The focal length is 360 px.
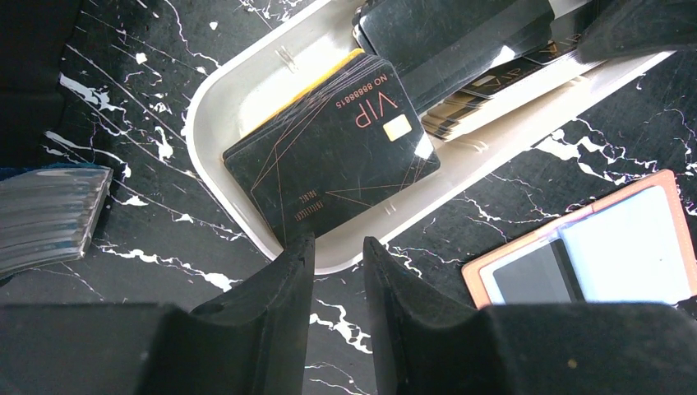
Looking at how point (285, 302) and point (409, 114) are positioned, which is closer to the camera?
point (285, 302)

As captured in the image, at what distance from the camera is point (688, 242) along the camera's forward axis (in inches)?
9.97

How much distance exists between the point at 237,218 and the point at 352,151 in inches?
2.33

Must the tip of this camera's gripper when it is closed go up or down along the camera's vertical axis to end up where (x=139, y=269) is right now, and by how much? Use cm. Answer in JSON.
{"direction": "down", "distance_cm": 3.1}

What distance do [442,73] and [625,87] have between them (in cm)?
14.1

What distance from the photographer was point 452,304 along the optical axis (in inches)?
3.04

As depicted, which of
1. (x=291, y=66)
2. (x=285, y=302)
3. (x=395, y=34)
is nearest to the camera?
(x=285, y=302)

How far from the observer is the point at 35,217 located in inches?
7.49

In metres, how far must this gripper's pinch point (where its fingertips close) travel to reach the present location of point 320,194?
0.03

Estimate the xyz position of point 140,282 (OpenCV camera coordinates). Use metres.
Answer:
(-0.144, 0.058, 0.251)

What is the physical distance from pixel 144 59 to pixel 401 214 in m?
0.18

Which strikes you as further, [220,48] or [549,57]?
[220,48]

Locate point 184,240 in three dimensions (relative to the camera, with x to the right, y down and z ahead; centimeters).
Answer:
(-10.9, 2.7, 24.4)

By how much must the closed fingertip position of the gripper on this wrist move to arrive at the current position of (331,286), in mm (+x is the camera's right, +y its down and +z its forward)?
(-5, 44, 108)

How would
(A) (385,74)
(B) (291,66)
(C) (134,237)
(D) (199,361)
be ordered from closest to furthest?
(D) (199,361), (A) (385,74), (B) (291,66), (C) (134,237)

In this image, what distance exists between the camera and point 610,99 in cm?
23.1

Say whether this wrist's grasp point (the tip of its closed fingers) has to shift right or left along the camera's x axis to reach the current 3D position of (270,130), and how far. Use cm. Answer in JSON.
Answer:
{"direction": "left", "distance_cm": 3.0}

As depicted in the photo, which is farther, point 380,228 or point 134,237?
point 134,237

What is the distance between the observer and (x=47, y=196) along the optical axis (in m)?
0.19

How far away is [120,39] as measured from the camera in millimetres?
209

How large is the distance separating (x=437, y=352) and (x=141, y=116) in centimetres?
23.4

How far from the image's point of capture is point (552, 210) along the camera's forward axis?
0.25 meters

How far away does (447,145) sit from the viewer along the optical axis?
18.4 cm

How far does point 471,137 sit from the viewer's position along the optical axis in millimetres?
181

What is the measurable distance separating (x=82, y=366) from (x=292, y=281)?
64 millimetres

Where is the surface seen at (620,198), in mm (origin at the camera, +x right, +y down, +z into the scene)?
(194, -1, 245)

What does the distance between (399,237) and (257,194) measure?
119 mm
